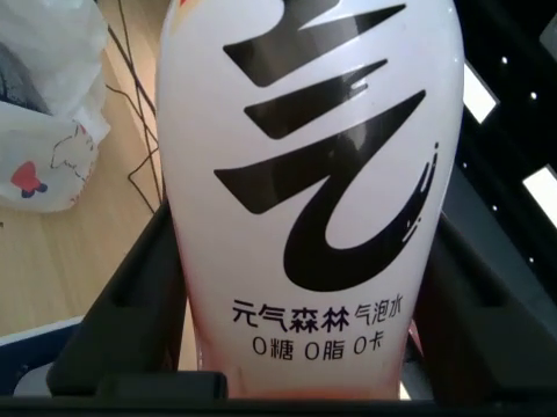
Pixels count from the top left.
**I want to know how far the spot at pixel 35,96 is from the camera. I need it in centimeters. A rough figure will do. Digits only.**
30

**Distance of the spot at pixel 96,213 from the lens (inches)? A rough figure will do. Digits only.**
14

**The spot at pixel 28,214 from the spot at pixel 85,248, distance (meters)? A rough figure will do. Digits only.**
0.06

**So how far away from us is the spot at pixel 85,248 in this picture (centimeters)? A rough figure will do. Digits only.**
31

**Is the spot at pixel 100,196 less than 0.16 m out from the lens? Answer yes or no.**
no

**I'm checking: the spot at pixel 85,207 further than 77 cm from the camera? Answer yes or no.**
no

